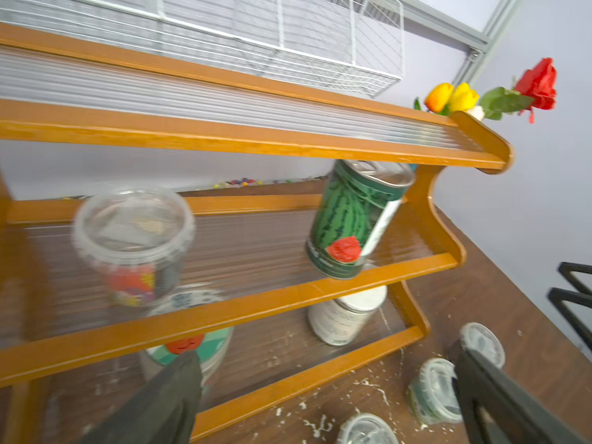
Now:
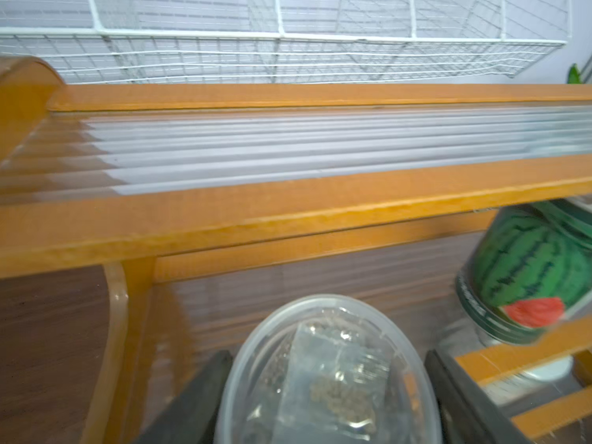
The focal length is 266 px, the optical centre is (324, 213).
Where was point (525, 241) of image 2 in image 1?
[334, 197]
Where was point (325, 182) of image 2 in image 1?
[164, 119]
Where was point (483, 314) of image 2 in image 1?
[317, 256]
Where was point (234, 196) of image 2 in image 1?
[85, 113]
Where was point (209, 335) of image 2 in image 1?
[70, 268]
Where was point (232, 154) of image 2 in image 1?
[93, 92]
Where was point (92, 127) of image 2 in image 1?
out of view
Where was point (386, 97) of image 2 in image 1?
[242, 83]
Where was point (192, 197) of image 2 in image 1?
[48, 108]
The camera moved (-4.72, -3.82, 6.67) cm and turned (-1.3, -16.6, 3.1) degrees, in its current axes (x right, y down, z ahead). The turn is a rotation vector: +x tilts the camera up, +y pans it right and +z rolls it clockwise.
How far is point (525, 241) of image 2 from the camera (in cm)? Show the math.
In image 1: (334, 197)
Lens distortion: small
Corrected for the turn = (334, 197) rotated by (1.3, 16.6, -3.1) degrees = (413, 187)
Disparity in x = 413 - 525 = -112 px
Pixels from centre = 413 - 324 = 89 px
Depth = (focal length * move right - pixels from centre * move ahead) / disparity = (266 * (-4.72) - 89 * 6.67) / (-112) = (-1255.52 - 593.63) / (-112) = -1849.15 / (-112) = 16.5 cm
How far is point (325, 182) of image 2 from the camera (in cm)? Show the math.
In image 1: (164, 119)
Lens distortion: small
Corrected for the turn = (164, 119) rotated by (1.3, 16.6, -3.1) degrees = (251, 130)
Disparity in x = 251 - 325 = -74 px
Pixels from centre = 251 - 324 = -73 px
Depth = (focal length * move right - pixels from centre * move ahead) / disparity = (266 * (-4.72) - (-73) * 6.67) / (-74) = (-1255.52 - (-486.91)) / (-74) = -768.61 / (-74) = 10.4 cm
